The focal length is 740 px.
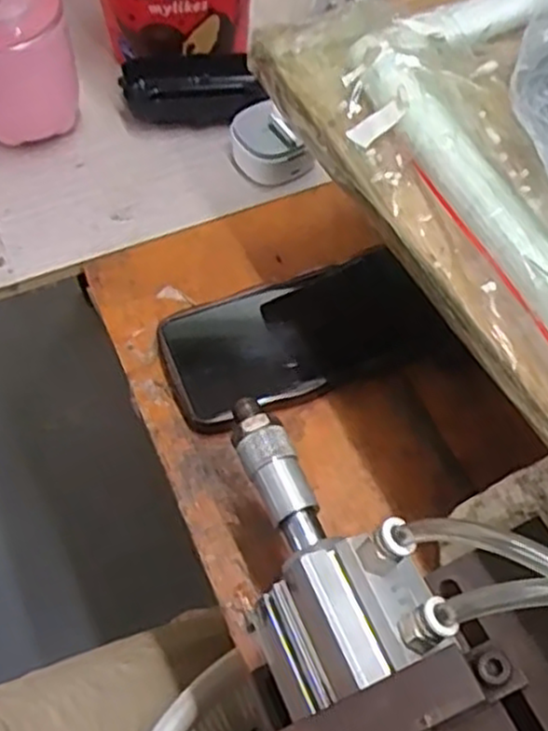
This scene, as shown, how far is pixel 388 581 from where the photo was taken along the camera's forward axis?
0.27 meters

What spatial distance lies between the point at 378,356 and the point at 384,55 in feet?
0.53

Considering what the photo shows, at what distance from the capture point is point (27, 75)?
18.43 inches

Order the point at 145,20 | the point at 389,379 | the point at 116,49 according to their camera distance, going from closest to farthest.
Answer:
the point at 389,379
the point at 145,20
the point at 116,49

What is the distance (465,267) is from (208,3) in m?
0.33

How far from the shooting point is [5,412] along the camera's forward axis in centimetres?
125.1

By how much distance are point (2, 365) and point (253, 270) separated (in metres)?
0.93

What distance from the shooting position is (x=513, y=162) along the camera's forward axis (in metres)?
0.32

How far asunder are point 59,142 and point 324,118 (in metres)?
0.27

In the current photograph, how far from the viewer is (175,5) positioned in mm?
518

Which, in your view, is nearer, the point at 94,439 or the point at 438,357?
the point at 438,357

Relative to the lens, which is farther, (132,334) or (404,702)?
(132,334)

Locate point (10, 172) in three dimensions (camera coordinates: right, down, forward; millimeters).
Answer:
(-184, -135, 525)

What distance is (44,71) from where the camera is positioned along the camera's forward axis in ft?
1.55

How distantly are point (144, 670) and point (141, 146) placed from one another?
1.263 ft

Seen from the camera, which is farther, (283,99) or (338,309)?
(338,309)

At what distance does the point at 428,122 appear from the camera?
1.059ft

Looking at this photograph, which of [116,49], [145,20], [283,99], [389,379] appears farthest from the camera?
[116,49]

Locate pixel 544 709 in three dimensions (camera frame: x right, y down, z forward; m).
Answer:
(0.106, 0.134, 0.286)

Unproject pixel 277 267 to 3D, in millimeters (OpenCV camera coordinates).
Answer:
(2, -62, 475)

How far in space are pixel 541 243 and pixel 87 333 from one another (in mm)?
1063

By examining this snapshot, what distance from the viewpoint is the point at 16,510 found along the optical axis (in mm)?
1163

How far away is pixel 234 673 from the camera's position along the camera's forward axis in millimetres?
505
